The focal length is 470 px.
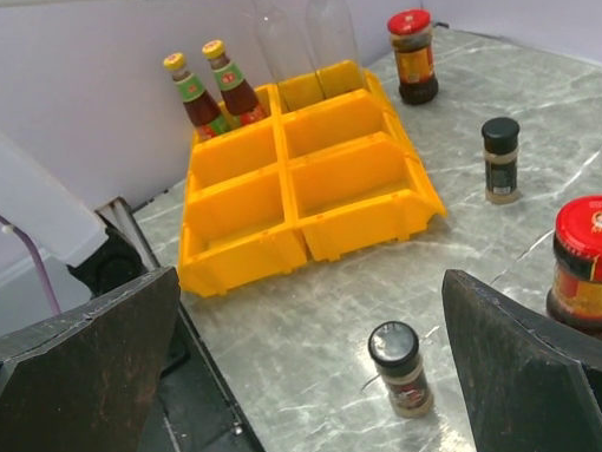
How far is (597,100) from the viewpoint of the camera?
0.638 metres

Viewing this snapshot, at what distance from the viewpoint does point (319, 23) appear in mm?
681

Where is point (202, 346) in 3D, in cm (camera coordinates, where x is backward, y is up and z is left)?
(-56.0, -14.4, 11.7)

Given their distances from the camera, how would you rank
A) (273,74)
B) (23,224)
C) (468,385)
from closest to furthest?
(468,385), (23,224), (273,74)

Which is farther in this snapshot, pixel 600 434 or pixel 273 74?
pixel 273 74

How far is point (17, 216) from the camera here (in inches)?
17.69

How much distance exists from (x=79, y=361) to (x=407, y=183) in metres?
0.570

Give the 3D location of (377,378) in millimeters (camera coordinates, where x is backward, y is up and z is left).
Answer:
(-462, -152, -76)

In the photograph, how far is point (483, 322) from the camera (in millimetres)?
107

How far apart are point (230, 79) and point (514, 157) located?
1.376 feet

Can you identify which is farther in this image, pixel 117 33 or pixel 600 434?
pixel 117 33

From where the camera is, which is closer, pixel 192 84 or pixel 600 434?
pixel 600 434

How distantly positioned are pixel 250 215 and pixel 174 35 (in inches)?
12.92

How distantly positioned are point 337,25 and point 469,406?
0.667 meters

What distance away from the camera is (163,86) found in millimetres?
771

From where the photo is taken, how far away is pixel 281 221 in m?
0.648

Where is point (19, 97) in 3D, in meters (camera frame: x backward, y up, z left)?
(-0.675, 0.184, 0.402)

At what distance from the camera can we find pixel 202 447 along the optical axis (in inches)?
18.40

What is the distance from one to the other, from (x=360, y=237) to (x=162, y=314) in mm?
438

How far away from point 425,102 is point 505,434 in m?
0.728

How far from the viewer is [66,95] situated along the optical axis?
706 millimetres

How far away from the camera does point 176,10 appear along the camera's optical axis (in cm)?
72.3

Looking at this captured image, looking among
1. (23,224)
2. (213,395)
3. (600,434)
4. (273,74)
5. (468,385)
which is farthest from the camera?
(273,74)
